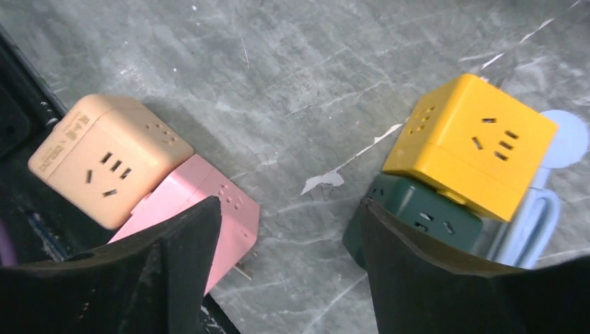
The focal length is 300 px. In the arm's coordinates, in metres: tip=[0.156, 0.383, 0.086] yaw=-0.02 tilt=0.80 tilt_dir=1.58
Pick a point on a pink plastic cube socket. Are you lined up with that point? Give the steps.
Pink plastic cube socket: pixel (195, 181)
Spot straight below the gripper: (296, 184)
Error right in the image: about -0.052 m
Error up in the image: about 0.009 m
Image right, in the arm's axes = (cos(yaw), sin(yaw)) = (cos(-0.02), sin(-0.02)) = (1.000, -0.020)
Image up, in the arm's axes = (-sin(yaw), cos(yaw)) = (0.020, 1.000)
Move = error right * image right + error up * image up = -0.052 * (1.000, -0.020) + 0.009 * (0.020, 1.000) = (-0.052, 0.010) m
Target = tip + move = (0.156, 0.383) + (-0.052, 0.010) = (0.104, 0.393) m
Length of the move = sqrt((-0.052)^2 + 0.010^2) = 0.053 m
Lined up (within 0.02 m)? 0.053 >= 0.02, so no
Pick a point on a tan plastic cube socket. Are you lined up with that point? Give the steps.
Tan plastic cube socket: pixel (111, 149)
Spot straight below the gripper: (296, 184)
Error right in the image: about -0.096 m
Error up in the image: about 0.027 m
Image right, in the arm's axes = (cos(yaw), sin(yaw)) = (cos(-0.02), sin(-0.02)) = (1.000, -0.020)
Image up, in the arm's axes = (-sin(yaw), cos(yaw)) = (0.020, 1.000)
Move = error right * image right + error up * image up = -0.096 * (1.000, -0.020) + 0.027 * (0.020, 1.000) = (-0.095, 0.029) m
Target = tip + move = (0.156, 0.383) + (-0.095, 0.029) = (0.061, 0.412) m
Length of the move = sqrt((-0.095)^2 + 0.029^2) = 0.099 m
Lined up (within 0.02 m)? 0.099 >= 0.02, so no
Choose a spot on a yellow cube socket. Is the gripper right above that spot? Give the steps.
Yellow cube socket: pixel (472, 145)
Spot straight below the gripper: (296, 184)
Error right in the image: about 0.093 m
Error up in the image: about 0.028 m
Image right, in the arm's axes = (cos(yaw), sin(yaw)) = (cos(-0.02), sin(-0.02)) = (1.000, -0.020)
Image up, in the arm's axes = (-sin(yaw), cos(yaw)) = (0.020, 1.000)
Move = error right * image right + error up * image up = 0.093 * (1.000, -0.020) + 0.028 * (0.020, 1.000) = (0.094, 0.026) m
Target = tip + move = (0.156, 0.383) + (0.094, 0.026) = (0.250, 0.409) m
Length of the move = sqrt(0.094^2 + 0.026^2) = 0.098 m
Lined up (within 0.02 m)? 0.098 >= 0.02, so no
